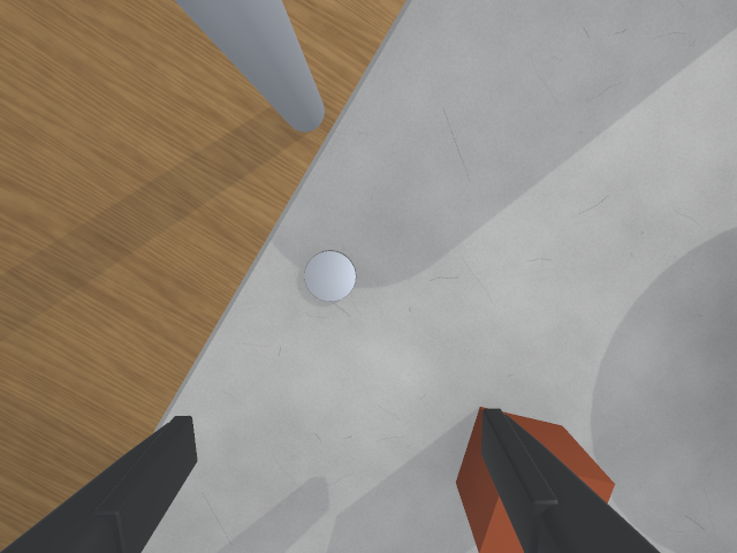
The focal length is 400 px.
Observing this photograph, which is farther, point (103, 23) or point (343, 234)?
point (103, 23)

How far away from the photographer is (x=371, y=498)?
173 millimetres

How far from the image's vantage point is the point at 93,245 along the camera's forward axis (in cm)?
94.2

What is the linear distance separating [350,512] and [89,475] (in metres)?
1.198

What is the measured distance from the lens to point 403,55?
0.468 feet

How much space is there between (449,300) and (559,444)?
66mm

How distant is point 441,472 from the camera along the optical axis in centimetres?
17.1

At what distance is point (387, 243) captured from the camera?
0.505 ft

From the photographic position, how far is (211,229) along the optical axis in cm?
93.9

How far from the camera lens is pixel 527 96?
14.5cm

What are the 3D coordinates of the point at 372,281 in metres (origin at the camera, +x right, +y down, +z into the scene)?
(0.002, 0.002, 0.156)

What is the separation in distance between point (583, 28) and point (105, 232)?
3.446ft

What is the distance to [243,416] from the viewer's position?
16.6cm

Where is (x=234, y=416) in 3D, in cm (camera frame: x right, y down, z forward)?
(-5.5, 5.7, 16.5)

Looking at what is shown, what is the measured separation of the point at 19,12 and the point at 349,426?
1183 mm

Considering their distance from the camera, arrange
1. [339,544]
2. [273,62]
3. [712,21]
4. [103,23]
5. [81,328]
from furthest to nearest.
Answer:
[81,328] > [103,23] > [273,62] > [339,544] > [712,21]

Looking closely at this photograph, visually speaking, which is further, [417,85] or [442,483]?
[442,483]
